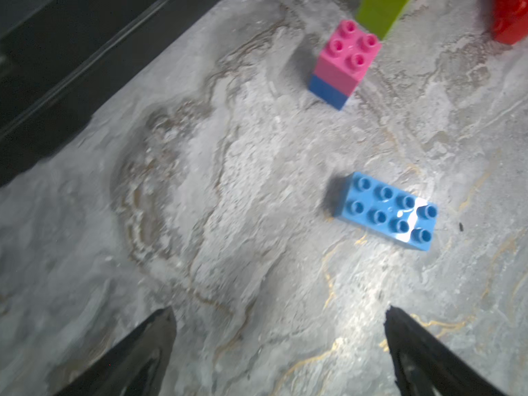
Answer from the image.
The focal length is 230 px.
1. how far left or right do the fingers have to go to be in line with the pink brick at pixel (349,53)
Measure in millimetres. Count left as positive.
-45
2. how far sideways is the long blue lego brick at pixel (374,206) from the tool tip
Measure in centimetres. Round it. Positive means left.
-6
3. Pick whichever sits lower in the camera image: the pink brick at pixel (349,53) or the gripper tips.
the gripper tips
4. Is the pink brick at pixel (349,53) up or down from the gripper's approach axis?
up
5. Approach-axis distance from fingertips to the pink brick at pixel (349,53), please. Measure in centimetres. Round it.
11
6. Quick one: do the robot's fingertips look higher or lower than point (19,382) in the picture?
higher
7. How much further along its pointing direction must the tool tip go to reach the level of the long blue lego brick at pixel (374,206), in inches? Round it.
3
